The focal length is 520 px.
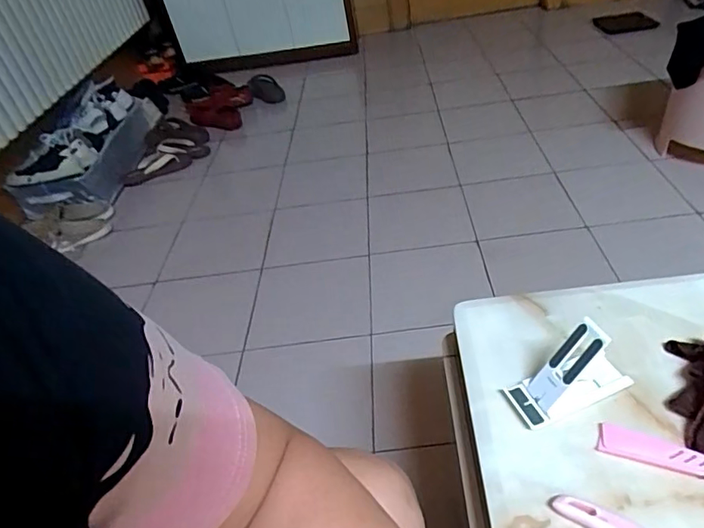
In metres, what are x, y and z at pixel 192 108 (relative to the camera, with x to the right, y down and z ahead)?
(-0.668, -0.656, 2.265)

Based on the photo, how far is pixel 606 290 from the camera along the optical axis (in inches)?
23.65

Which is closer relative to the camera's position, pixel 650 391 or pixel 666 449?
pixel 666 449

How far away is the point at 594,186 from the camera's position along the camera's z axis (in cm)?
162.9

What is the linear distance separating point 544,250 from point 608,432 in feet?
3.384

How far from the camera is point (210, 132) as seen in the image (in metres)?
2.059

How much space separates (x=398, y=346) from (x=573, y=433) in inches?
26.33

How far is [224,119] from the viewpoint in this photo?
2168mm

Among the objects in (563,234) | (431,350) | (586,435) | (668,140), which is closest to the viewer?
(586,435)

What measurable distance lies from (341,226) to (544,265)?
0.611 metres

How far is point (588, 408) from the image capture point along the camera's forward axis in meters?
0.485

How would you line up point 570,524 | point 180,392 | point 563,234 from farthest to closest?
1. point 563,234
2. point 570,524
3. point 180,392

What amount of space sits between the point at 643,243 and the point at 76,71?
191.1 cm

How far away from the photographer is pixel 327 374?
1.175 m

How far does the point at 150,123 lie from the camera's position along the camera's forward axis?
2.078 m

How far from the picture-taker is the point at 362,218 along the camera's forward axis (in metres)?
1.598

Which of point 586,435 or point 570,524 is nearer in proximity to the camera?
point 570,524

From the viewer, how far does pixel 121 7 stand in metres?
2.128

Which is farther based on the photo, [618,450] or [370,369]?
[370,369]

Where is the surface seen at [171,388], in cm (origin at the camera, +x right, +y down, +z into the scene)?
(-8.5, 5.9, 25.6)

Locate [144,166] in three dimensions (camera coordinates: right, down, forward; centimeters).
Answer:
(-74.2, -35.1, 195.2)

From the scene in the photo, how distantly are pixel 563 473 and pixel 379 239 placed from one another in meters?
1.180

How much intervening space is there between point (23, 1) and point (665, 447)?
6.884 ft
